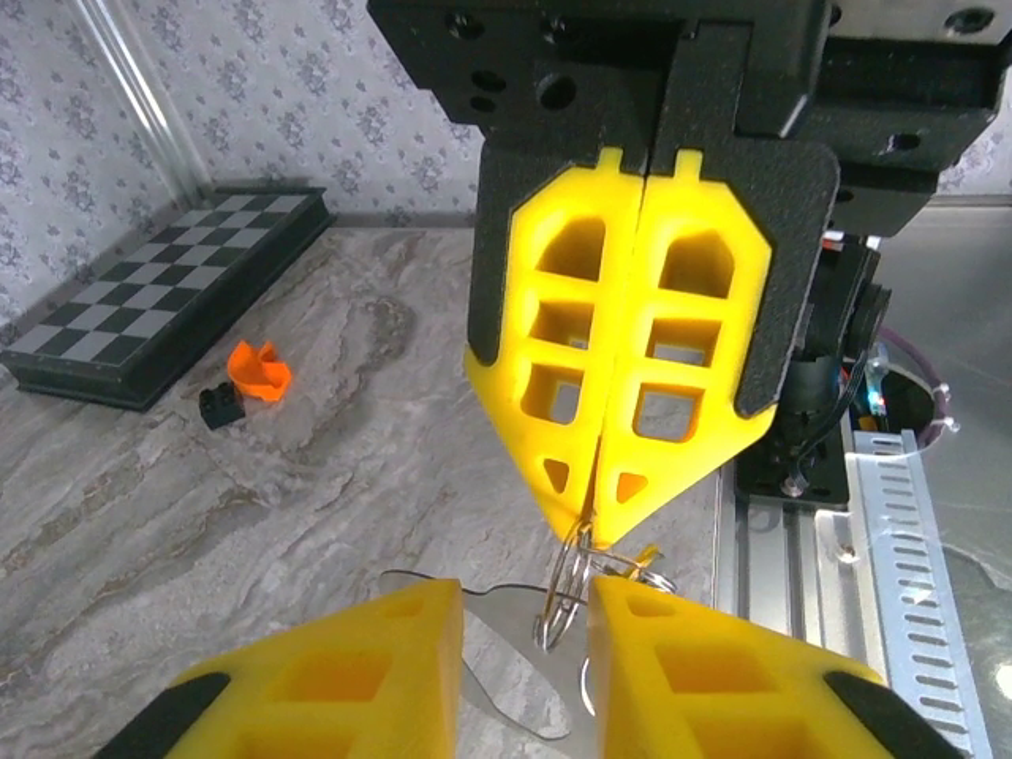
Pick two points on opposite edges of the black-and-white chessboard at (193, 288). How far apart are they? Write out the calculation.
Physical size: about 36.6 cm
Edges: (53, 394), (322, 191)
Size in pixels = sqrt((322 - 53)^2 + (394 - 191)^2) = 337 px
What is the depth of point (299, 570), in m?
0.424
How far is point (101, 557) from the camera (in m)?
0.456
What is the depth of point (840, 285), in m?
0.348
